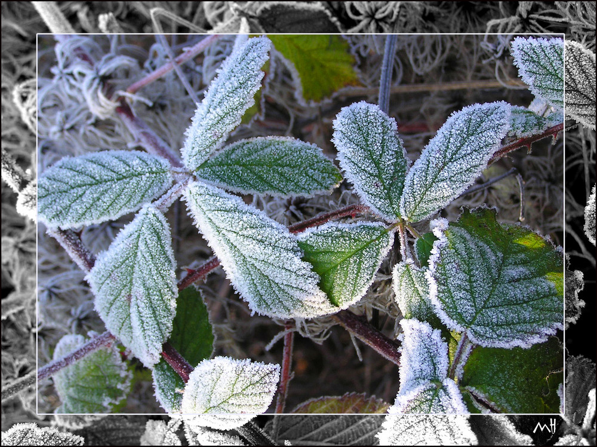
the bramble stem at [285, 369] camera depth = 27 cm
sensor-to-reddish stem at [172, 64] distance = 28 cm
